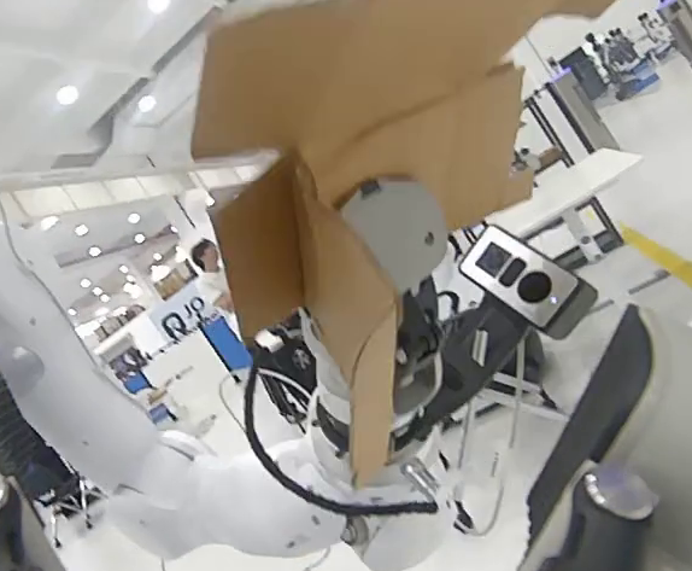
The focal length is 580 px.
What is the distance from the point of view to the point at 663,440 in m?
0.08

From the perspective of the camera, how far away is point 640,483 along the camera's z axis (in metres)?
0.08

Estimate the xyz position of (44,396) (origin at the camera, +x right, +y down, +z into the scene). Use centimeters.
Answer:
(-24.6, 9.4, 46.5)

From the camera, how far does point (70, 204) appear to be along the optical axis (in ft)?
20.65

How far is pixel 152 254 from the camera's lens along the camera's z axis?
21.910 ft

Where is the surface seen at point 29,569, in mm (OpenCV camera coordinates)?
(-39, 37, 69)

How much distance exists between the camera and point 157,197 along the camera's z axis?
6.82 metres

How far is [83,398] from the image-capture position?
475 mm

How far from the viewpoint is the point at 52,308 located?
1.542 feet

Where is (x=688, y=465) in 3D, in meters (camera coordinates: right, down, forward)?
(0.045, 0.023, 0.080)

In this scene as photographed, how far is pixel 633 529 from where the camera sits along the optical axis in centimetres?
7.3

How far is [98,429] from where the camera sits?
0.48 m
